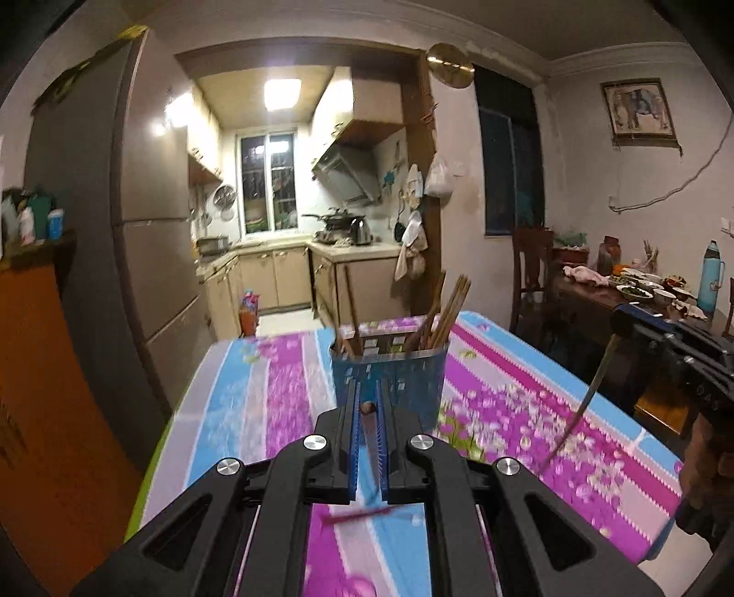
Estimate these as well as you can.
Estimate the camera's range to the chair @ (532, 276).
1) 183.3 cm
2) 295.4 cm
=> 1
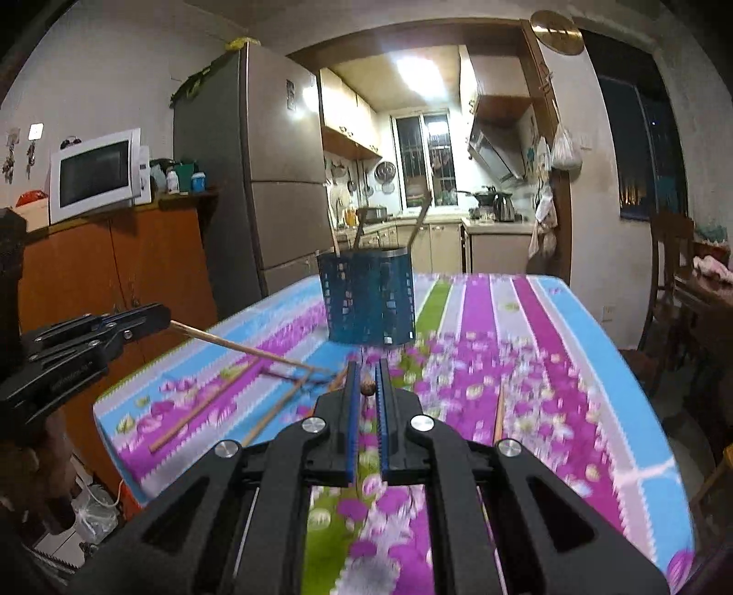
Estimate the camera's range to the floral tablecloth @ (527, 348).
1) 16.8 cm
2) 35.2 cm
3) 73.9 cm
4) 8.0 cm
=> 2
